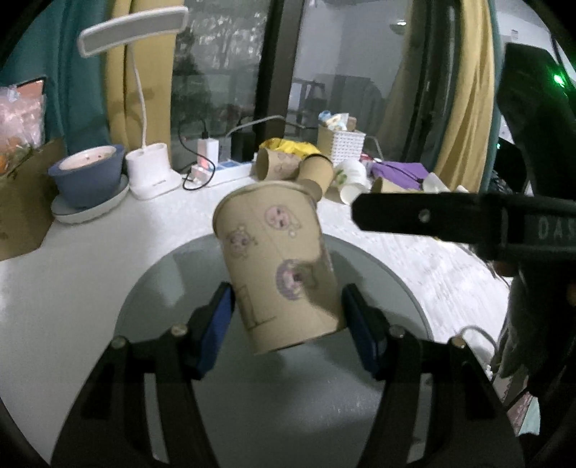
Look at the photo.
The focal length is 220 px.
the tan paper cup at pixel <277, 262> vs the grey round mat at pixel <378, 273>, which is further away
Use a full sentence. In terms of distance to the camera, between the tan paper cup at pixel <277, 262> and the grey round mat at pixel <378, 273> the larger belongs to the grey round mat.
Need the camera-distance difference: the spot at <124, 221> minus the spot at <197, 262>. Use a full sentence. With the spot at <197, 262> set to zero depth, the spot at <124, 221> sits at 40mm.
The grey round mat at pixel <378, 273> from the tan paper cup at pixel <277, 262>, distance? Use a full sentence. The grey round mat at pixel <378, 273> and the tan paper cup at pixel <277, 262> sit about 198mm from each other.
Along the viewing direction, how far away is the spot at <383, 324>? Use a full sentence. The z-distance from the camera to the spot at <383, 324> is 79mm.
